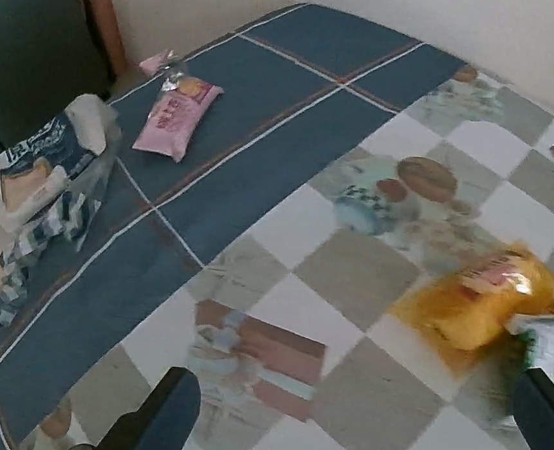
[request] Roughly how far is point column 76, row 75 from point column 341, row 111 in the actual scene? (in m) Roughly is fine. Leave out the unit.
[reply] 1.09
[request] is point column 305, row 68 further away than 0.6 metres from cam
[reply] Nope.
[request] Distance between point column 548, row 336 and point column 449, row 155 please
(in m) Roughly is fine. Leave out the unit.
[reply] 0.19
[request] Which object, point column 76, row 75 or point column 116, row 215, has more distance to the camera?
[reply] point column 76, row 75
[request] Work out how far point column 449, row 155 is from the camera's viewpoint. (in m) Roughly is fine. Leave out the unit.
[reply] 0.31
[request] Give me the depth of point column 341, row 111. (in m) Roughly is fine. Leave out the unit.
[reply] 0.36
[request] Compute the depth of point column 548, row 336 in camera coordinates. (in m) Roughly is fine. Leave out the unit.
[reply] 0.17
